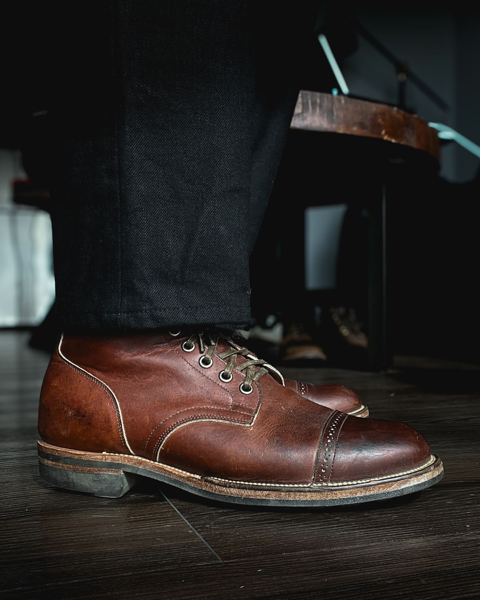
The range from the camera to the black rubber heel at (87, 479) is sixty-two centimetres.
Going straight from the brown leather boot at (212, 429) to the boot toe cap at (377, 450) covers twelve centimetres.
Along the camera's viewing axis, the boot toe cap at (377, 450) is fifty-eight centimetres out.
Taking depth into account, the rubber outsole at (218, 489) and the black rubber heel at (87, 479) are ten centimetres apart.
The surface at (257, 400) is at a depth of sixty-two centimetres.
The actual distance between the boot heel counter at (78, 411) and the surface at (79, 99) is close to twenty-three centimetres.
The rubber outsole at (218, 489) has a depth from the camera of fifty-nine centimetres.
